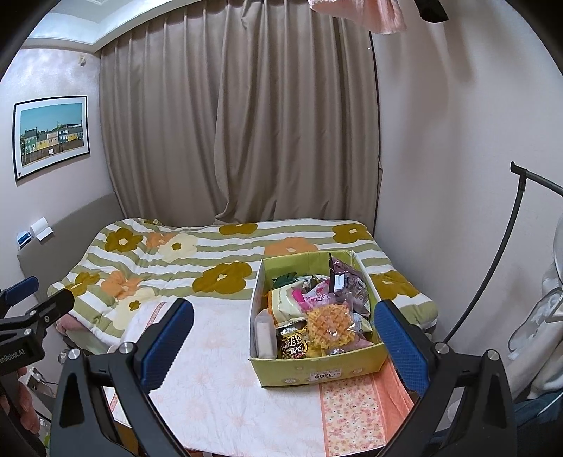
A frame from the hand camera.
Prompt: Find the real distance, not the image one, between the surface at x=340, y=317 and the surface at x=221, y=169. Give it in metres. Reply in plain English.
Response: The Euclidean distance from the surface at x=340, y=317 to the surface at x=221, y=169 measures 1.292 metres.

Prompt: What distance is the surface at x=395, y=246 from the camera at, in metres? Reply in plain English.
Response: The camera is separated from the surface at x=395, y=246 by 1.326 metres.

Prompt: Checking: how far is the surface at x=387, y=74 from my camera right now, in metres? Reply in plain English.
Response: From where the picture was taken, the surface at x=387, y=74 is about 1.015 metres away.

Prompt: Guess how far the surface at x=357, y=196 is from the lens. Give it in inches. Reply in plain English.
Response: The range from the camera to the surface at x=357, y=196 is 60.7 inches.

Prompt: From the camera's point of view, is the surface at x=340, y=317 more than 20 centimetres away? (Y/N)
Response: Y

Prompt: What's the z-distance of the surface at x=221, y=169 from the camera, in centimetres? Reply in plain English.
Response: The surface at x=221, y=169 is at a depth of 137.5 centimetres.

